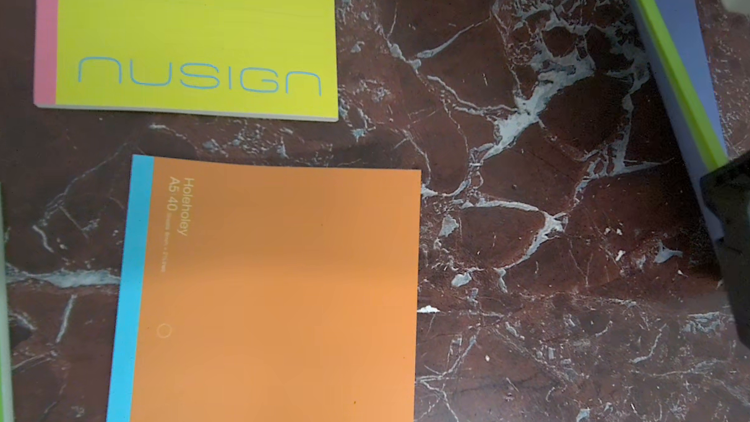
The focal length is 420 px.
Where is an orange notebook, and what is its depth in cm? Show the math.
Pixel: (263, 341)
Endpoints: (111, 384), (413, 393)
Size in pixels = √((413 - 111)² + (393 - 384)²) = 302 px
True size ≈ 14.8 cm
Distance from the camera = focal length · true size / size in pixels = 420 · 14.8 / 302 = 20.6 cm
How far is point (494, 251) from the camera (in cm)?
26.3
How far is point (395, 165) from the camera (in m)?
0.25
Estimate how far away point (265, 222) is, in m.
0.22
